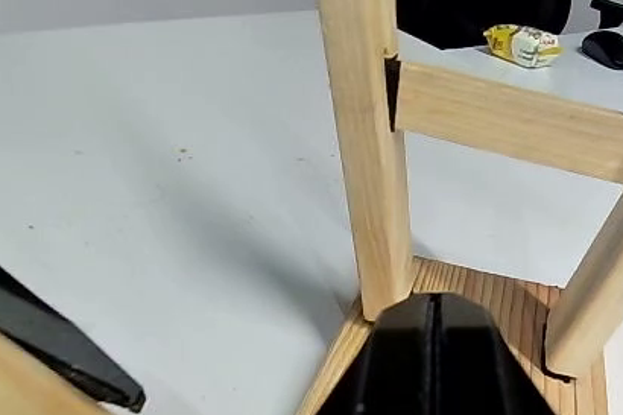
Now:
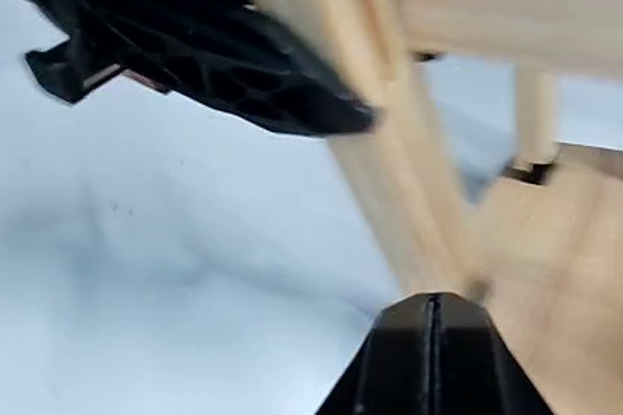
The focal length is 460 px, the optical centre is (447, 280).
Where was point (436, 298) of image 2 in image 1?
on the gripper
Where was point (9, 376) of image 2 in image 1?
out of view
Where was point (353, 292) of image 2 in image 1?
out of view
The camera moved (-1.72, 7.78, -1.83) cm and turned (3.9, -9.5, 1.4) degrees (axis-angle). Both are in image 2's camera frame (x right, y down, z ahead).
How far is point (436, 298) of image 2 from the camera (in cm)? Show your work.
Match in image 1: it moves with the camera, so can't triangulate
Depth by eye ≈ 9.3 cm
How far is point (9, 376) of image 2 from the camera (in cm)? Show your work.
Match in image 1: out of view, so can't triangulate
Depth by eye ≈ 20.4 cm
